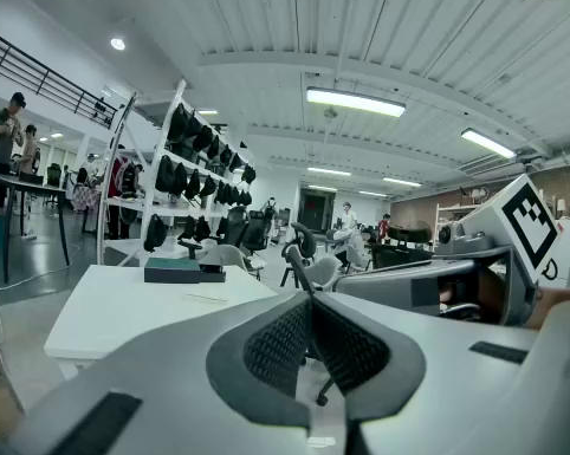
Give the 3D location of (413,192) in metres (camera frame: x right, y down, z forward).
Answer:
(3.568, -0.920, 4.164)

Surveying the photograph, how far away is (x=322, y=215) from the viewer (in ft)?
15.684

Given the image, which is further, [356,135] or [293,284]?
[356,135]

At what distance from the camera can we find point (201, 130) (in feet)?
4.659

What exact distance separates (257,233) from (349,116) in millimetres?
2907

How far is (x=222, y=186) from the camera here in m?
2.075

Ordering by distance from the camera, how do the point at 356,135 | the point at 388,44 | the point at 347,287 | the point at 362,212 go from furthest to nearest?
the point at 362,212 > the point at 356,135 > the point at 388,44 > the point at 347,287

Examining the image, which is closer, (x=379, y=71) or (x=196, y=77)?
(x=379, y=71)

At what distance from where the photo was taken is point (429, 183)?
12.568 feet

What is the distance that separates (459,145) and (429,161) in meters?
0.791

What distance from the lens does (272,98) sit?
8.033ft

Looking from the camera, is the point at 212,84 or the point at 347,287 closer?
the point at 347,287

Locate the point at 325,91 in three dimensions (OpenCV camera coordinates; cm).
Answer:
(42.6, -151.6, 161.6)

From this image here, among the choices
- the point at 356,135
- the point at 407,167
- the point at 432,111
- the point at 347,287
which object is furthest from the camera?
the point at 407,167

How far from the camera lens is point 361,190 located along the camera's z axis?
4.377m

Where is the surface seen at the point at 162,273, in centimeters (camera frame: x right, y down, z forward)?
(-53.3, 21.0, 71.7)

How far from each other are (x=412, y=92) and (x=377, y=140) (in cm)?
161.0

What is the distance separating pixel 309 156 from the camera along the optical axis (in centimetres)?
430.1

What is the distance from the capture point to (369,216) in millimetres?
4701

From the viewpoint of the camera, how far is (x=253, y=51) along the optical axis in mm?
1494

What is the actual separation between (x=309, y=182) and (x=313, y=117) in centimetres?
200.7

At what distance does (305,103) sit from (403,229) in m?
2.458

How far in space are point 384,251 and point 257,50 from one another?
2515mm
